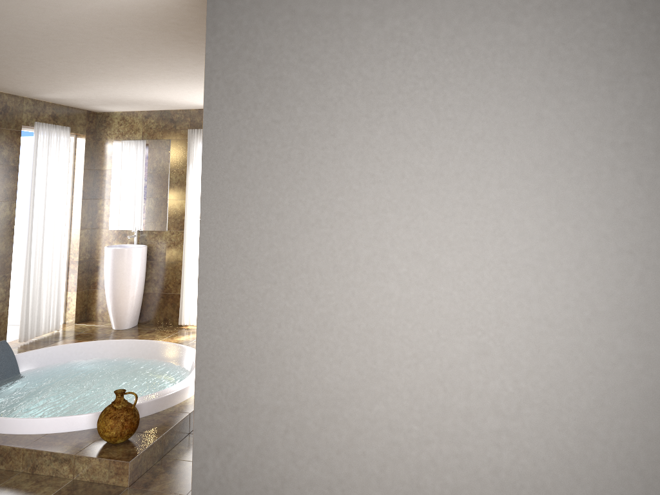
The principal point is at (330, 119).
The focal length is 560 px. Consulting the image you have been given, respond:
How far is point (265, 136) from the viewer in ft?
7.62

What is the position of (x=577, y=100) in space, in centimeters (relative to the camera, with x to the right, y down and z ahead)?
(91, -7, 205)

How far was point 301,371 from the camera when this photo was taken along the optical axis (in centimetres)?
217

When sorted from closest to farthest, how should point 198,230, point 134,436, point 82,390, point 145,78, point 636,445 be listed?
point 636,445 < point 134,436 < point 82,390 < point 145,78 < point 198,230

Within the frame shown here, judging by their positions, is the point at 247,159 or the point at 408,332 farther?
the point at 247,159

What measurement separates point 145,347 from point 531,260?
13.3 ft

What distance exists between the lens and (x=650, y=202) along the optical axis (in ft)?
6.42

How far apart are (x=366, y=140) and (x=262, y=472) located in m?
1.35

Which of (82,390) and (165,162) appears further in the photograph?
(165,162)

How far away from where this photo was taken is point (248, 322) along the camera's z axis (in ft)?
7.36

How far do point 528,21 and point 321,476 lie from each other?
190cm

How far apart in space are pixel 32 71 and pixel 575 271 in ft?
14.0

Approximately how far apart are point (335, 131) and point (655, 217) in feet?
3.91

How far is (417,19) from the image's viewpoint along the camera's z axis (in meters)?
2.23

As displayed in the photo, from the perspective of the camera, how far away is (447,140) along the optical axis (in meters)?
2.15

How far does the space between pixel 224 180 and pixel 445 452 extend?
4.33 feet

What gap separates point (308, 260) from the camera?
222 cm

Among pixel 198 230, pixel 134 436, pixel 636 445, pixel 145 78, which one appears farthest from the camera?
pixel 198 230

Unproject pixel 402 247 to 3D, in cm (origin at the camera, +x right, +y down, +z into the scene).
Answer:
(28, 49, 214)

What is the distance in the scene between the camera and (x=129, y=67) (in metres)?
4.37

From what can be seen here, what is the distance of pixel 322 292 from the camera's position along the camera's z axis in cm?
219

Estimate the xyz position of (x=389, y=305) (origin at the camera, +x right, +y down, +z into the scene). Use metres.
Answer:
(0.23, 0.71, 2.12)

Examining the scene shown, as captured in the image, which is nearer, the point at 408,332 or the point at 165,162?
the point at 408,332
